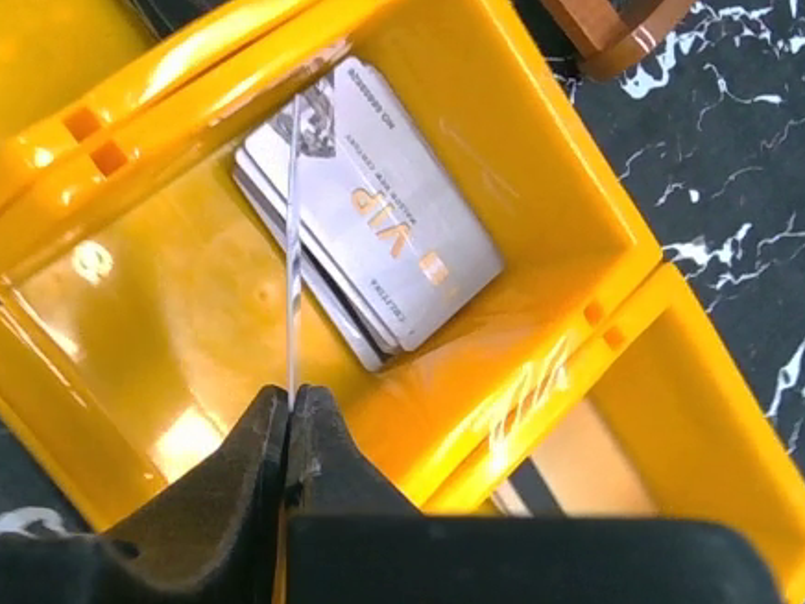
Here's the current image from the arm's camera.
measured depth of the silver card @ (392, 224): 11 inches.
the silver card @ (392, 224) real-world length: 4 inches.
